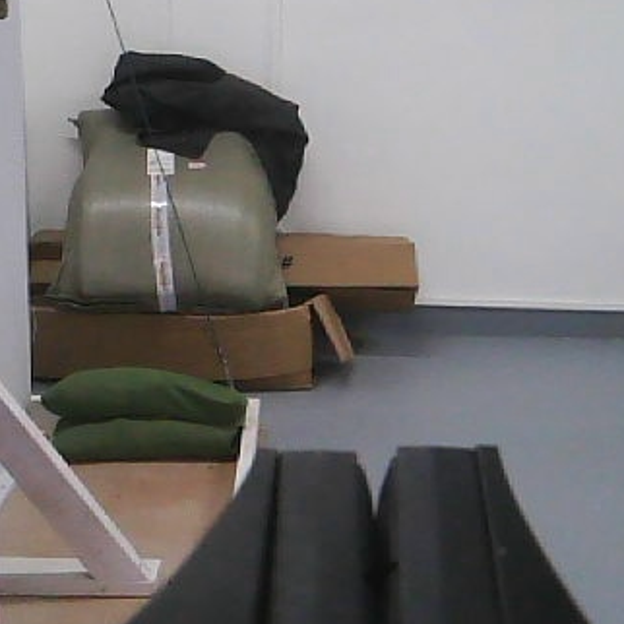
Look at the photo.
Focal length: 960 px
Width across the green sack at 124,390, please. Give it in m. 0.11
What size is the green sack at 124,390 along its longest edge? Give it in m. 0.45
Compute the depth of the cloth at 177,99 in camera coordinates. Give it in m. 2.74
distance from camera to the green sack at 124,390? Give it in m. 2.20
